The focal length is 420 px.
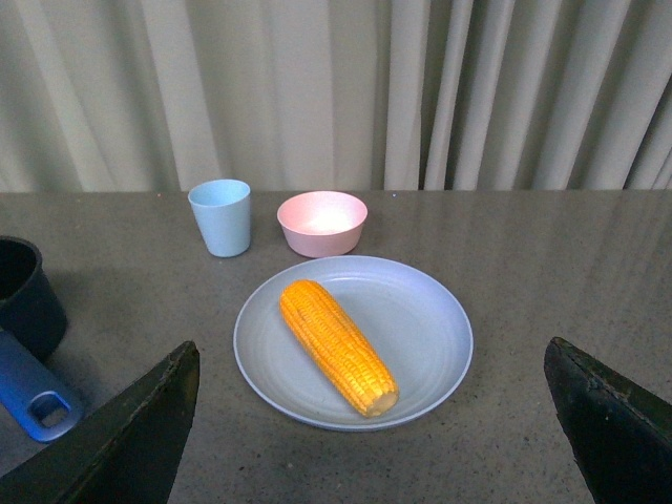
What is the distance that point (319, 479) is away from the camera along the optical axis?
305 millimetres

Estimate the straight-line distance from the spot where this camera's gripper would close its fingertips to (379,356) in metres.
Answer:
0.305

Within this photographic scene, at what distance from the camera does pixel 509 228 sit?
1.999ft

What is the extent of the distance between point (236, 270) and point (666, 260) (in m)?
0.554

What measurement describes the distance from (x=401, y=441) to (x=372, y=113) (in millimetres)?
495

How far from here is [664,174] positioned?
69.4cm

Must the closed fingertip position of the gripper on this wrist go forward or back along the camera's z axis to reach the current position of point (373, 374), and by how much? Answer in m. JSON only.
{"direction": "forward", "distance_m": 0.238}

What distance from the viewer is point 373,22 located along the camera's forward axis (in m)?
0.580

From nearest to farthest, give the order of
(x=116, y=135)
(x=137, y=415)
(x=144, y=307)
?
(x=137, y=415)
(x=144, y=307)
(x=116, y=135)

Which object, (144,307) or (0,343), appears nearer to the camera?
(0,343)

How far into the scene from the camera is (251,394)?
0.368m

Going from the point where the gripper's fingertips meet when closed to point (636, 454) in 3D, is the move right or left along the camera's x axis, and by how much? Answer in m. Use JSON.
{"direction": "right", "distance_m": 0.045}

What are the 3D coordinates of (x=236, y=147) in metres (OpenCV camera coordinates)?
(-0.166, -0.183, 0.696)

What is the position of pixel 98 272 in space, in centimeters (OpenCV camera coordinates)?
(-30.2, 2.0, 52.8)

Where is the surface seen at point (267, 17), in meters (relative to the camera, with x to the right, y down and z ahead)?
(-0.095, -0.330, 0.571)

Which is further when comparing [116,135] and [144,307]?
[116,135]

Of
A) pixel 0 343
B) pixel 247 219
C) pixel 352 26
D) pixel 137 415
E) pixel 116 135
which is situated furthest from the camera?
pixel 116 135

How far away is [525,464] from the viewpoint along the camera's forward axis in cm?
31.2

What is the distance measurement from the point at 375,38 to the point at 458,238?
308 millimetres

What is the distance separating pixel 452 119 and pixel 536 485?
508 mm

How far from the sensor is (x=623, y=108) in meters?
0.633

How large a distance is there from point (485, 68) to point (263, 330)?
475 millimetres

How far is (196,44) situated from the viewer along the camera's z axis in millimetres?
582

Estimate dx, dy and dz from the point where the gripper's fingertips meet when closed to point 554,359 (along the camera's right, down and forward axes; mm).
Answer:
(43, 1, -4)

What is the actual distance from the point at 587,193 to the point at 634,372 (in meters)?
0.416

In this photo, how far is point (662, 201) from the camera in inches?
26.90
